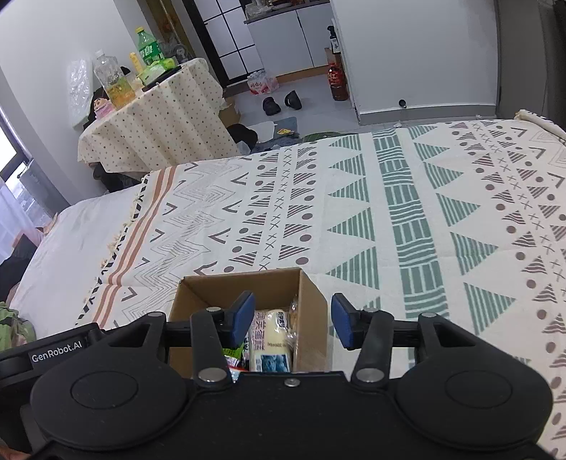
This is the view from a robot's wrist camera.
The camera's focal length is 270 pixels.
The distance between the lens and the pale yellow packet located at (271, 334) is 10 in.
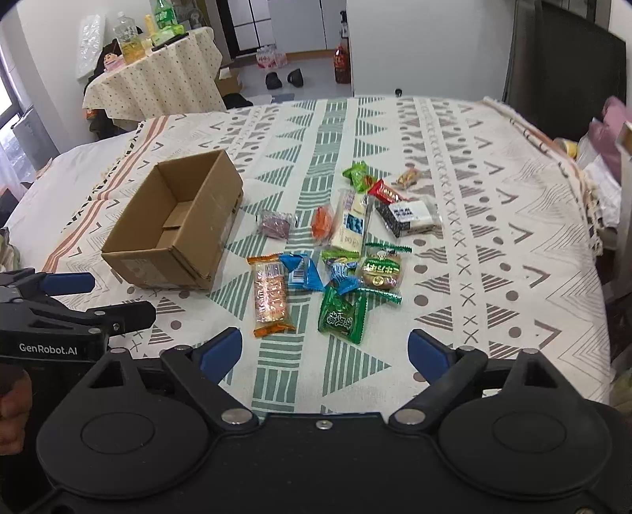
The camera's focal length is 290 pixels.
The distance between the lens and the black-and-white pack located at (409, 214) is 16 in.
